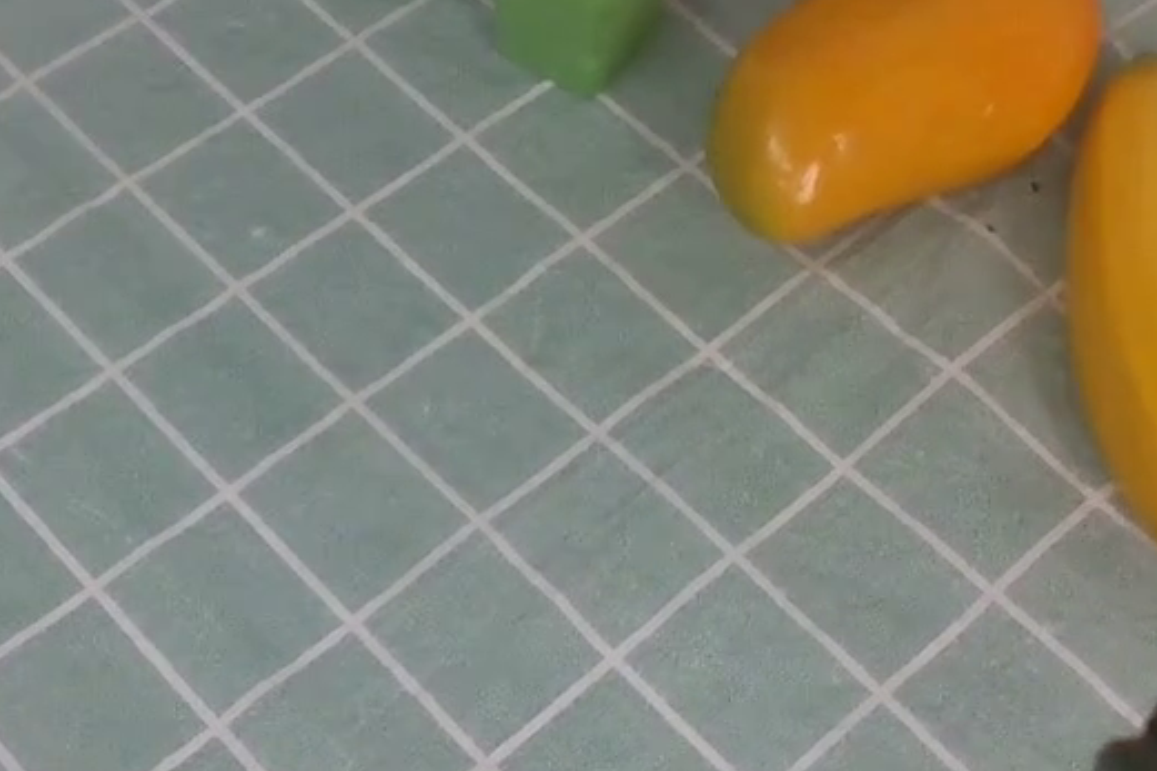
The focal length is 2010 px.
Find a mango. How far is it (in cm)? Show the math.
Position in the image: (904, 83)
Endpoints: (710, 145), (1101, 11)
Size in the image = sqrt((1101 - 710)^2 + (145 - 11)^2) = 413 px
Physical size ≈ 11.2 cm
Depth = focal length * physical size / size in the image = 2010 * 11.2 / 413 = 54.5 cm
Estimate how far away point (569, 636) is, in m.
0.47
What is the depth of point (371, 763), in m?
0.46
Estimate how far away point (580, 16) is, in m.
0.55
